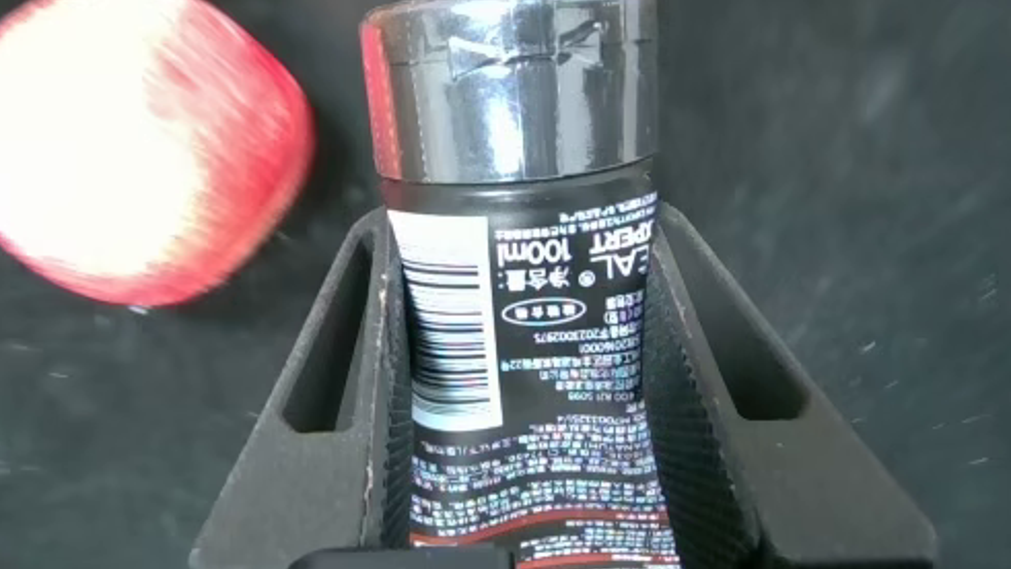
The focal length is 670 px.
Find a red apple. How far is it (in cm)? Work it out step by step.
Position in the image: (122, 114)
Endpoints: (11, 250), (235, 26)
Apparent span = sqrt((235 - 11)^2 + (250 - 26)^2) = 317 px
Real span: about 6.6 cm
Distance = focal length * real span / apparent span = 670 * 6.6 / 317 = 13.9 cm
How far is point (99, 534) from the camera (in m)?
0.18
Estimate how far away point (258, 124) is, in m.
0.15
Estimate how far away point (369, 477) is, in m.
0.07
